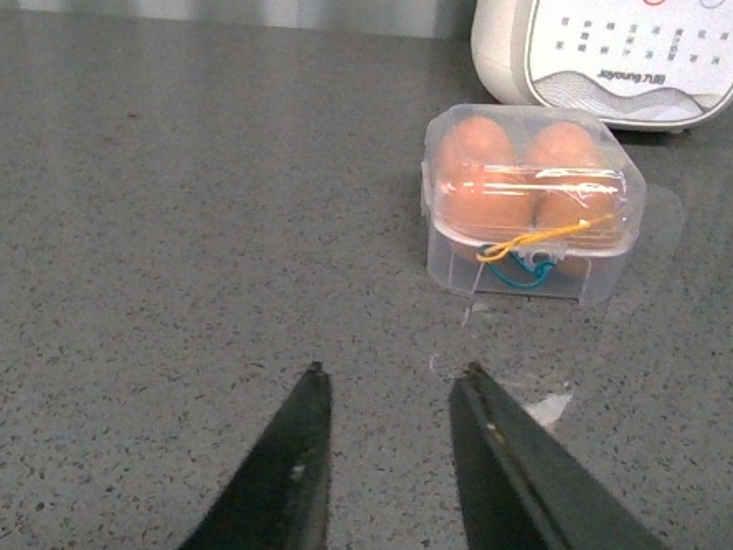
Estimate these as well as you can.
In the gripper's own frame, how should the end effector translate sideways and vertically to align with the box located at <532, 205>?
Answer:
right 88 millimetres / down 69 millimetres
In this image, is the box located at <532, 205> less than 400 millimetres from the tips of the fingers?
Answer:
yep
